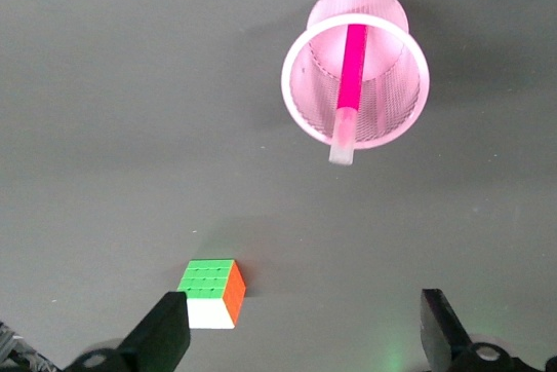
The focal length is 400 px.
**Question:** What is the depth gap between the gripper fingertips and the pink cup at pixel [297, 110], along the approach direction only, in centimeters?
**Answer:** Still 10.3 cm.

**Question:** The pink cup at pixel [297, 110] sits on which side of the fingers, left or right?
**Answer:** I'm going with left.

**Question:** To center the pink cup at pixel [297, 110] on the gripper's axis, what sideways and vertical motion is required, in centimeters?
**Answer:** You'd move 1.2 cm left and 8.9 cm up.

